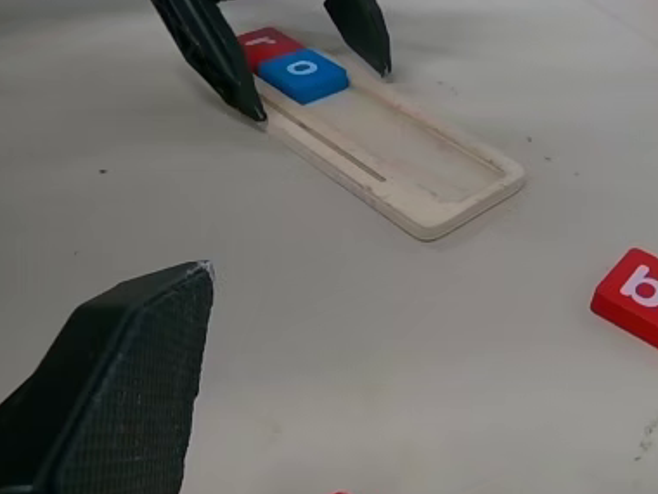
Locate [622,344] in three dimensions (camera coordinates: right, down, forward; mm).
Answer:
(88, 29, 199)

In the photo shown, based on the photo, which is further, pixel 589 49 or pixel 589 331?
pixel 589 49

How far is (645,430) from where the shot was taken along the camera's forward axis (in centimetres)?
17.6

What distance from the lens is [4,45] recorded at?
34.3cm

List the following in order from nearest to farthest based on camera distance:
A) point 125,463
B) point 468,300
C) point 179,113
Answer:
point 125,463, point 468,300, point 179,113

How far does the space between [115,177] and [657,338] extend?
197 mm

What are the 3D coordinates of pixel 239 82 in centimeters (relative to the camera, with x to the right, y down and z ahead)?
(-3.6, -6.8, 28.3)

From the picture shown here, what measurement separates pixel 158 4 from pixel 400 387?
202 millimetres

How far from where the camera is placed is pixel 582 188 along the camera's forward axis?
0.848ft

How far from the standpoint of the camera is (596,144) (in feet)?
0.927

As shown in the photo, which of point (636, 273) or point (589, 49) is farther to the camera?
point (589, 49)

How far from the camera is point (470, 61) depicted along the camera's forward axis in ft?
1.111

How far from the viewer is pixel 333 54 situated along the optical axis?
0.343 m

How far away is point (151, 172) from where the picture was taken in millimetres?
265

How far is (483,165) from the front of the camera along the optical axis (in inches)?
10.60

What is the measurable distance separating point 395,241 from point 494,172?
0.059m

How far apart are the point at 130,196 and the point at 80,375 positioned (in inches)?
7.65

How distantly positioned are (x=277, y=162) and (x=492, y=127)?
0.096m

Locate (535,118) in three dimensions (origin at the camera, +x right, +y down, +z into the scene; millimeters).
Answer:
(93, -57, 298)

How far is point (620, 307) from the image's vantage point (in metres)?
0.204

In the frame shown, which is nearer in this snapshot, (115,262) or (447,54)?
(115,262)

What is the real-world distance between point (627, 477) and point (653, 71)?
243mm

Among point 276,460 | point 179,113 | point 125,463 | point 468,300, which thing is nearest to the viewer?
point 125,463
